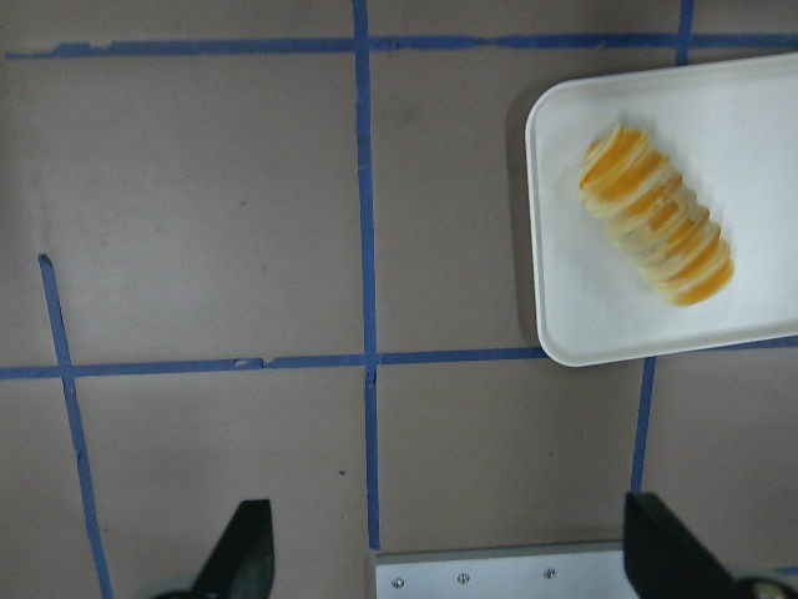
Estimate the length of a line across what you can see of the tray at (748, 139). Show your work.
Actual span: about 22.7 cm
Edges: (657, 69), (680, 351)
Span in pixels = sqrt((680 - 657)^2 + (351 - 69)^2) = 283 px
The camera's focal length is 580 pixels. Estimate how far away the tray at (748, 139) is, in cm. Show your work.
Distance = focal length * actual span / span in pixels = 580 * 22.7 / 283 = 46.5 cm
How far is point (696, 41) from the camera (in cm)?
42.7
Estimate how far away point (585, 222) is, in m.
0.46
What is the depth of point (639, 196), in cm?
41.3
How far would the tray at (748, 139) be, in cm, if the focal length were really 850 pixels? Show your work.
Distance = focal length * actual span / span in pixels = 850 * 22.7 / 283 = 68.2 cm
